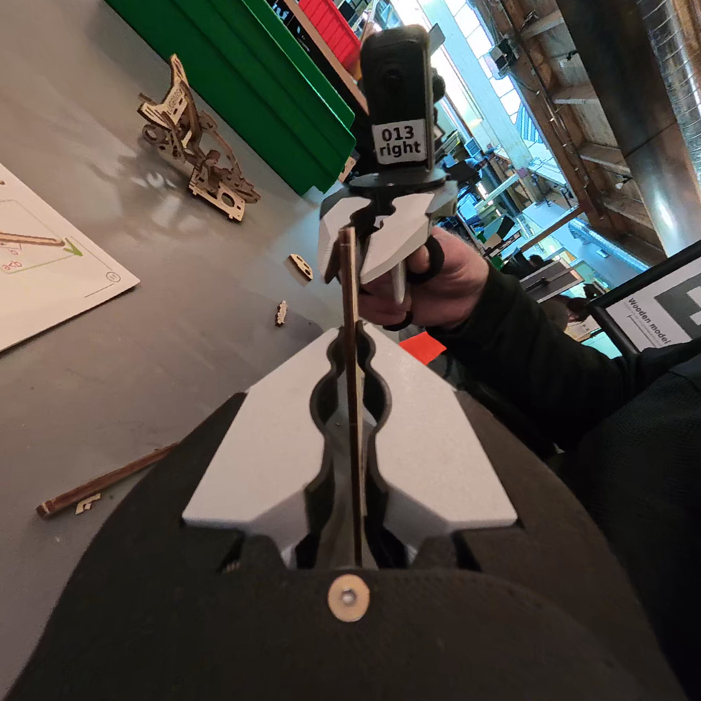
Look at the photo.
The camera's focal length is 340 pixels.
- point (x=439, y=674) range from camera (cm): 4.1
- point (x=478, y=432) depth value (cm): 8.1
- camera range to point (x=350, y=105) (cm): 158.4
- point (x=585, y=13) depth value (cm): 317.2
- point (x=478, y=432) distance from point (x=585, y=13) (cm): 480.8
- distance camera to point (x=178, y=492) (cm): 6.7
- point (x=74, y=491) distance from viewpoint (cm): 11.8
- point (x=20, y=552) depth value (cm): 10.5
